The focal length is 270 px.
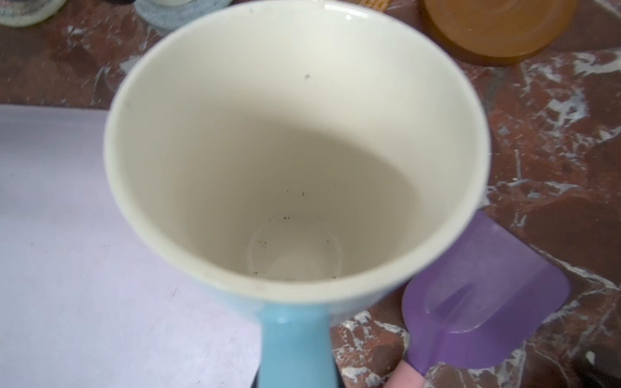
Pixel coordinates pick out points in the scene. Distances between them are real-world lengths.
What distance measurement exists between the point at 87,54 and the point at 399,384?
1.127ft

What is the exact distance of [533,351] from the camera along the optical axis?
187 mm

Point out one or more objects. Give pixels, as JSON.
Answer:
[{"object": "blue cup", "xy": [294, 149]}]

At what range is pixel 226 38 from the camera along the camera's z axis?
0.078m

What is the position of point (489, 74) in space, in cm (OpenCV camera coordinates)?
(13.4, -8.4, 22.1)

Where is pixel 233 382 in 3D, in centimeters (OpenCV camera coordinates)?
(-5.4, 12.2, 18.3)

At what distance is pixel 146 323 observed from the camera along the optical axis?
19.1cm

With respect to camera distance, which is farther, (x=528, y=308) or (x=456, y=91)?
(x=528, y=308)

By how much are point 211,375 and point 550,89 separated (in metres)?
0.312

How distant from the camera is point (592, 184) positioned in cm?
20.5

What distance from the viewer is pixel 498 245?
0.584 ft

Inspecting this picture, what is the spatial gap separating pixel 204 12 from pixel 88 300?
0.233m

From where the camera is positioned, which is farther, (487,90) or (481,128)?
(487,90)

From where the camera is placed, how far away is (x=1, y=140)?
219mm

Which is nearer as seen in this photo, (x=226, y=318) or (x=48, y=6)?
(x=226, y=318)

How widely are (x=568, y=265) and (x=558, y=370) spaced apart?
0.210ft

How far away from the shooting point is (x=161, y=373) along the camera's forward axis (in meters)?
0.185

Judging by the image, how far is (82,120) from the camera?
215 millimetres
